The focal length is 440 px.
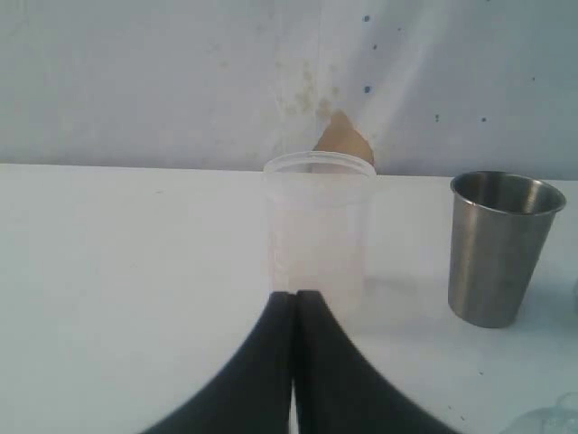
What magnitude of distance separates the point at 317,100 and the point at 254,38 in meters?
0.133

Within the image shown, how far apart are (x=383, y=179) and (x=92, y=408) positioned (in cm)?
52.6

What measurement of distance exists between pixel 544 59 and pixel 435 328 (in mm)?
478

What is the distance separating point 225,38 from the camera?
0.657m

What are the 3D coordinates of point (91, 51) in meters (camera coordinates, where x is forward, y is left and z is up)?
(0.672, 0.293, 0.219)

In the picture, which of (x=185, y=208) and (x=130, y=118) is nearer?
(x=185, y=208)

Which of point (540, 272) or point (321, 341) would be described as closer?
point (321, 341)

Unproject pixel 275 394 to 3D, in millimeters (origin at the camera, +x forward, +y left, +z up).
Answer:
(70, 2, -31)

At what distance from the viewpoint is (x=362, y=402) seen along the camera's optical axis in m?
0.068

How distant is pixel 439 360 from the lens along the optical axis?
0.367m

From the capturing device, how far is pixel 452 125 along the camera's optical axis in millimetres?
710

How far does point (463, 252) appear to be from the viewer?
1.261ft

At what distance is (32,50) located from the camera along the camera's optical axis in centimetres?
67.4

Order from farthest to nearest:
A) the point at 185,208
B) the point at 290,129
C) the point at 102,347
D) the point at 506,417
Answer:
the point at 290,129
the point at 185,208
the point at 102,347
the point at 506,417

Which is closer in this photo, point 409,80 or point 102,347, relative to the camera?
point 102,347

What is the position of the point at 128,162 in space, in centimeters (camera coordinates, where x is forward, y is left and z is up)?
(75.6, 26.9, 5.9)

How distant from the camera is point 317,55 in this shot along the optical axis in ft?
2.180

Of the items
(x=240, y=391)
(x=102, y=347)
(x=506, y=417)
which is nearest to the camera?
(x=240, y=391)

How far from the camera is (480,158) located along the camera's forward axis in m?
0.735

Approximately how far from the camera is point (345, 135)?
2.367 ft

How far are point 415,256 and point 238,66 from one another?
15.03 inches

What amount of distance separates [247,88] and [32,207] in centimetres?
34.8

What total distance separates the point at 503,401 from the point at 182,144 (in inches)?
22.70
